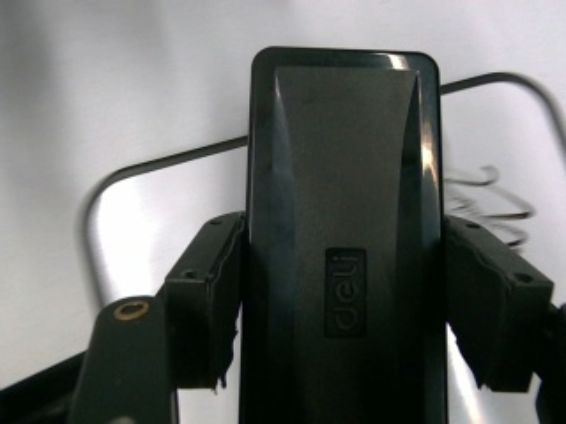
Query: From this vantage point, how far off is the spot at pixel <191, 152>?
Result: 0.128 metres
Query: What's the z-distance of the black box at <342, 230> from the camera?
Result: 0.082 metres
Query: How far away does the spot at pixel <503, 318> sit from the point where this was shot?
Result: 0.061 metres
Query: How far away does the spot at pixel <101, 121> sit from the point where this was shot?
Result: 0.131 metres
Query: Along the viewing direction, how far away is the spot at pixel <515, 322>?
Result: 0.061 metres
